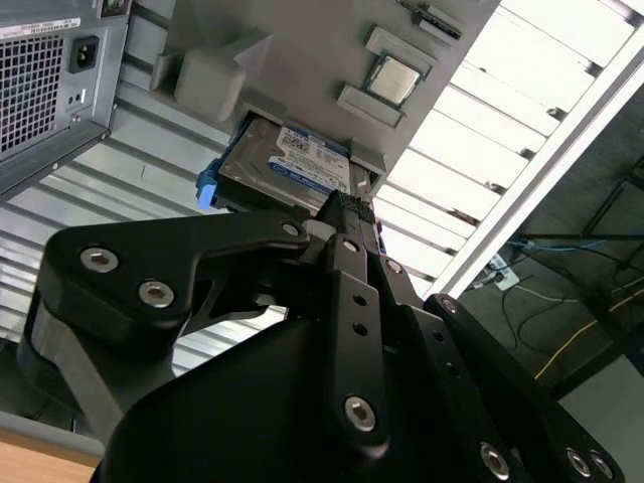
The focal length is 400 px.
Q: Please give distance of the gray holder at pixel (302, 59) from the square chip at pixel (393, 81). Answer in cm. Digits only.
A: 7.5
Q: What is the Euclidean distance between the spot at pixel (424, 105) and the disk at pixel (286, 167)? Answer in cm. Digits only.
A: 14.9
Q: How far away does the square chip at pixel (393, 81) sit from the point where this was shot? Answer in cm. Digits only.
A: 31.6
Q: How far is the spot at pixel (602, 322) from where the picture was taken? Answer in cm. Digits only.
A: 132.0
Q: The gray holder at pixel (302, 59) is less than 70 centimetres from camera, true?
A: yes
